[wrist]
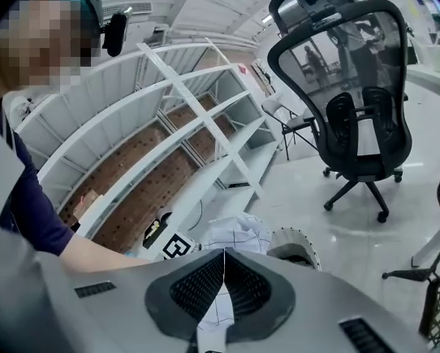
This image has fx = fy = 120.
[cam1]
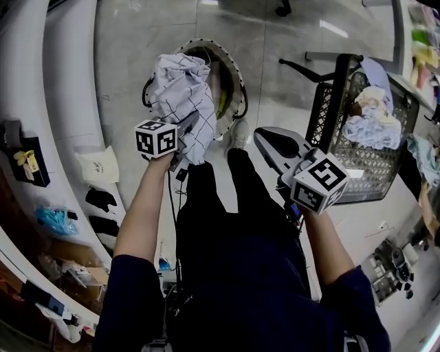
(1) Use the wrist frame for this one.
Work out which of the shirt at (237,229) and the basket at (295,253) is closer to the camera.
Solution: The shirt
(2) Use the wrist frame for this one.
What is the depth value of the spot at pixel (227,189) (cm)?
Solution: 155.7 cm
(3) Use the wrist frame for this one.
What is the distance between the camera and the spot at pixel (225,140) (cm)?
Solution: 109.2 cm
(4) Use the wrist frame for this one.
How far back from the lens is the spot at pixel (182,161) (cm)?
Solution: 149.6 cm
